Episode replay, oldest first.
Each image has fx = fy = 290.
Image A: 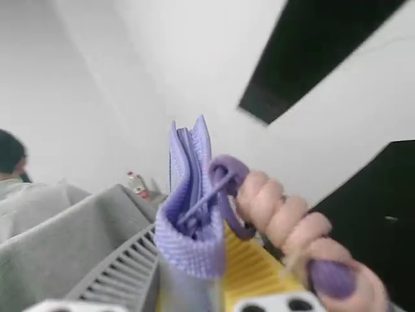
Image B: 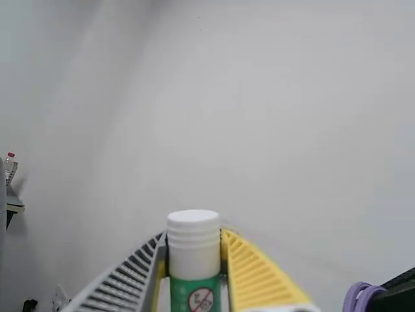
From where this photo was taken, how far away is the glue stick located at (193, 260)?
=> 4.2 inches
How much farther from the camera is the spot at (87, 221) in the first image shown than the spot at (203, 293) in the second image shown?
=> 18.9 inches
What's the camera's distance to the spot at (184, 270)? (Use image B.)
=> 4.2 inches
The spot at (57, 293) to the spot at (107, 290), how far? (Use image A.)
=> 22.5 inches
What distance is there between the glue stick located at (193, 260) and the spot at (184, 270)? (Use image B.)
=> 0.2 inches
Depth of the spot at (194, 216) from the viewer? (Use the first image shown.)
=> 4.0 inches
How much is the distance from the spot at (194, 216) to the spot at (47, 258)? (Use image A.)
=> 22.1 inches
